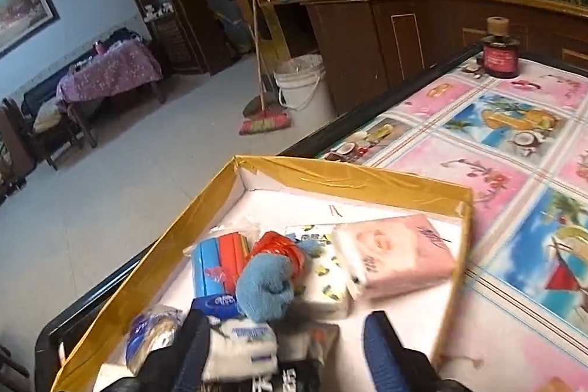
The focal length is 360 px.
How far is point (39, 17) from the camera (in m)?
3.27
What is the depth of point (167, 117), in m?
3.02
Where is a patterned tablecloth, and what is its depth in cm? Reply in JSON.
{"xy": [578, 160], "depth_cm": 27.8}
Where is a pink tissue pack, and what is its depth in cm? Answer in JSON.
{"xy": [399, 254], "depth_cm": 23.0}
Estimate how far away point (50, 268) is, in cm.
193.6
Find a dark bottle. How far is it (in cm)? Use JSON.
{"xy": [501, 52], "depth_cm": 40.3}
